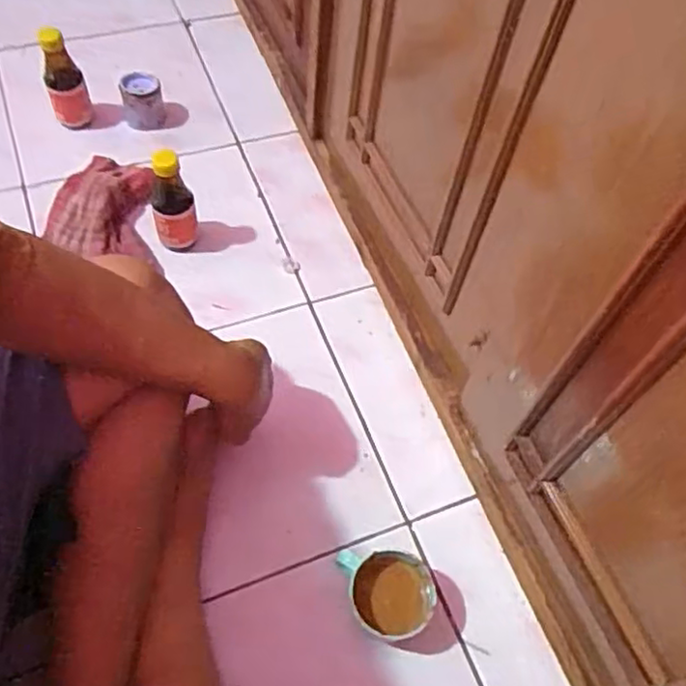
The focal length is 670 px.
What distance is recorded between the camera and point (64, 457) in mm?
574

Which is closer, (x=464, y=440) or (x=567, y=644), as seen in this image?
(x=567, y=644)

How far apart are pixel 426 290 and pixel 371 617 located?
36.2 cm

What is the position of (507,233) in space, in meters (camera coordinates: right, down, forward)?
(0.261, -0.174, 1.063)

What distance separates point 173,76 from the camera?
1168 millimetres

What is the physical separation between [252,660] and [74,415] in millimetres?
301

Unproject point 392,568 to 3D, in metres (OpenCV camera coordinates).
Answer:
(0.048, 0.216, 0.642)

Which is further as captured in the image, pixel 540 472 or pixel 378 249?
pixel 378 249

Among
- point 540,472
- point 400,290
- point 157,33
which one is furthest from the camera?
point 157,33

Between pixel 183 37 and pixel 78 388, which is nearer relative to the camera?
pixel 78 388

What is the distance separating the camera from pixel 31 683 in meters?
0.506

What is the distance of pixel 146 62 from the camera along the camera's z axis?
3.917 feet

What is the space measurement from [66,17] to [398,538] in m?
1.172

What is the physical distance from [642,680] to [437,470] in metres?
0.287

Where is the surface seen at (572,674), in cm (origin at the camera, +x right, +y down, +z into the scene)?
(22.2, 32.1, 64.9)

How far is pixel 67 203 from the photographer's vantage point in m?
0.929

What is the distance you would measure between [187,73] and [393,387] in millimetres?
730

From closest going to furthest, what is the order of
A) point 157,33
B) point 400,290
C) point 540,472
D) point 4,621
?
1. point 4,621
2. point 540,472
3. point 400,290
4. point 157,33

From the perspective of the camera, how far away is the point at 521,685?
0.649 metres

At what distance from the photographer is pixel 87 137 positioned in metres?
1.129

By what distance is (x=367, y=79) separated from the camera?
2.597ft

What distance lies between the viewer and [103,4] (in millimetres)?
1338

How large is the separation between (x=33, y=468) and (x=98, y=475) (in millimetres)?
52
